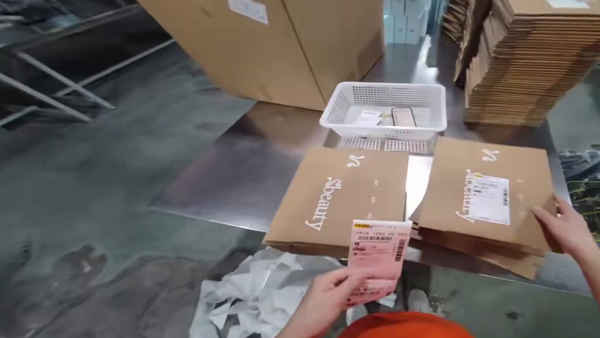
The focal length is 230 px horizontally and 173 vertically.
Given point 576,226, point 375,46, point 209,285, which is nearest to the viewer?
point 576,226

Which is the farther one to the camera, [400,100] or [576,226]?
[400,100]

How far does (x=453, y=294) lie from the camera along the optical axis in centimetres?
97.6

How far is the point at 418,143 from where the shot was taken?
2.295 feet

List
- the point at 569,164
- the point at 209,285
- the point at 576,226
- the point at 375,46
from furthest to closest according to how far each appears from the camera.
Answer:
the point at 209,285 > the point at 375,46 > the point at 569,164 > the point at 576,226

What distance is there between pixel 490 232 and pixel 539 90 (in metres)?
0.572

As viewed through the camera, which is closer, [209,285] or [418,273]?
[418,273]

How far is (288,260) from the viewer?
4.262ft

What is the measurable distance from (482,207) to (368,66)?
1025mm

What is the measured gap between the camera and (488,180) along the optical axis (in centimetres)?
38.8

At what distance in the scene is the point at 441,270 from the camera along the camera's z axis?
3.377ft

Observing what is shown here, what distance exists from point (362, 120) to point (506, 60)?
525 mm

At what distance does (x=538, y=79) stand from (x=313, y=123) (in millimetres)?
781

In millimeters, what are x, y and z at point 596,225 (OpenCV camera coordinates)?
(1189, 329, 604)

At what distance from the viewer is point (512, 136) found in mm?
595

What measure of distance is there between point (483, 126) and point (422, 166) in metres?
0.313

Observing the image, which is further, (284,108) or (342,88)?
(284,108)

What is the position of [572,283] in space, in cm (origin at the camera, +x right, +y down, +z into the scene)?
(55.5, 33.2, 33.1)

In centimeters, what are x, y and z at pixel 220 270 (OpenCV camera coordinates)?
(-39.1, 72.1, 149.2)

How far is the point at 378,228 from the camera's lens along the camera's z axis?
0.291m

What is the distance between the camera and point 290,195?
54.9 cm

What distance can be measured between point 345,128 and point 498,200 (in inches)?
22.95

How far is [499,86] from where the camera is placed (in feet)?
1.637
